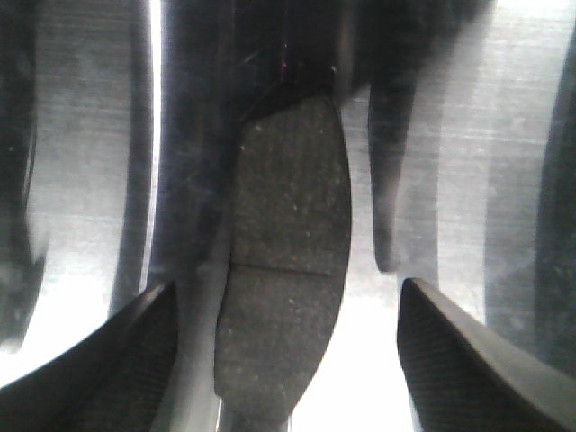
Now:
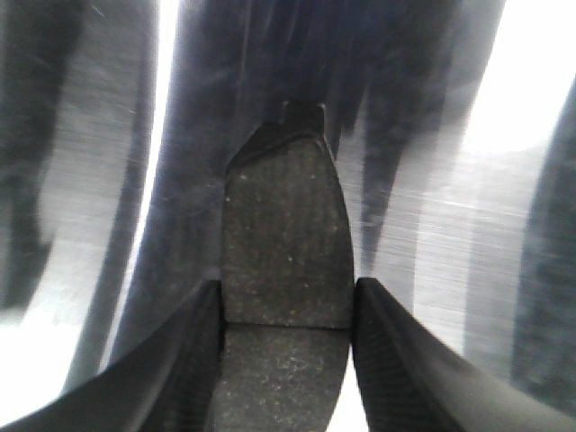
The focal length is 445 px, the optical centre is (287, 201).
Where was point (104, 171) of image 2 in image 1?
[45, 136]
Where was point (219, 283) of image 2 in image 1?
on the gripper
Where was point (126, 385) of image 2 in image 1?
on the gripper
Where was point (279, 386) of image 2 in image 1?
moved
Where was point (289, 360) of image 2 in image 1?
moved
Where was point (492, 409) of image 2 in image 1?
on the gripper
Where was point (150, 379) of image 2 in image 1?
on the gripper
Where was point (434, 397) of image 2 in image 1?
on the gripper
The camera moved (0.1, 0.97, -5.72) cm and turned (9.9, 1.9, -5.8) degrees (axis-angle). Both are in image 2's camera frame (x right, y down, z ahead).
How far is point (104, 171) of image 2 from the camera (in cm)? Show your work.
Match in image 1: (45, 136)
Lens distortion: small
Corrected for the turn = (45, 136) rotated by (-9.9, -1.9, 5.8) degrees = (33, 188)
Shift in x = 33 − 104 = -71 px
Pixels from centre = 33 − 287 = -254 px
Depth = (focal length × move right − pixels from centre × move ahead) / shift = (445 × 0.1 − (-254) × (-5.72)) / (-71) = (44.5 − 1452.88) / (-71) = -1408.38 / (-71) = 19.8 cm
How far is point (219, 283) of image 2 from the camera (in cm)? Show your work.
Match in image 1: it moves with the camera, so can't triangulate
Depth ≈ 11.4 cm
